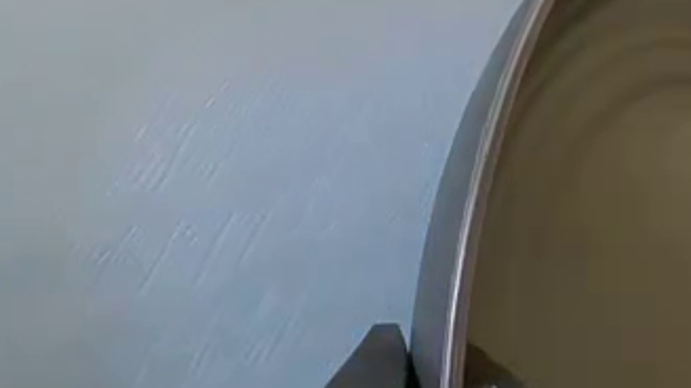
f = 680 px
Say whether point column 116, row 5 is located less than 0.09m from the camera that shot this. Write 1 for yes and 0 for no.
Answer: 0
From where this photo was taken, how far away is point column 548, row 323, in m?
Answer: 0.134m.
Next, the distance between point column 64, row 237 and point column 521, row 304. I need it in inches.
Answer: 3.7in.
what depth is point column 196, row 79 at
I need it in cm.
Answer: 16.1cm.
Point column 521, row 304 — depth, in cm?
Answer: 13.1cm.
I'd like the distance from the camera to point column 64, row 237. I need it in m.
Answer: 0.143m.
